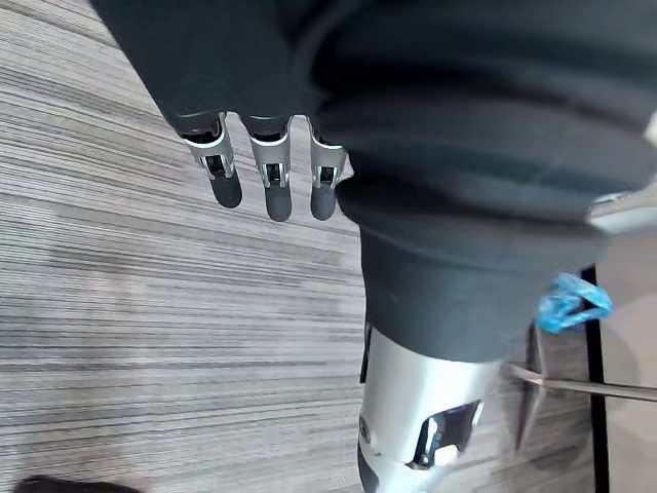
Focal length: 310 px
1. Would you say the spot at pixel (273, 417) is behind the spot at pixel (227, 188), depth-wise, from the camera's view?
yep
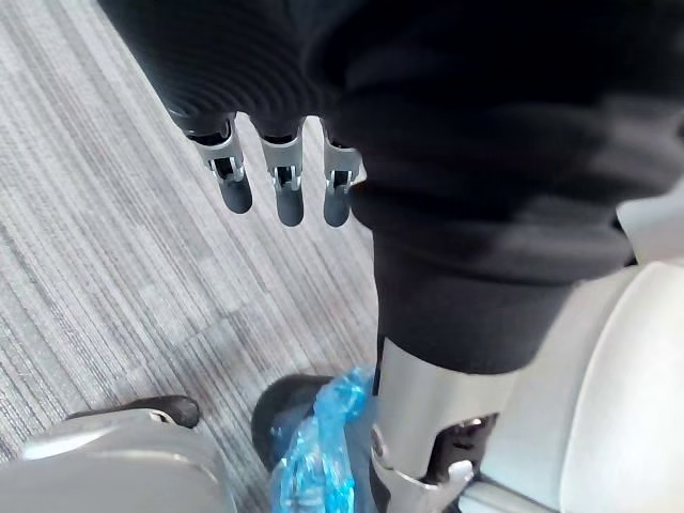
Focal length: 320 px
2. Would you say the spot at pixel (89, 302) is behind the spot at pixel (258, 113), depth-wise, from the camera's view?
yep
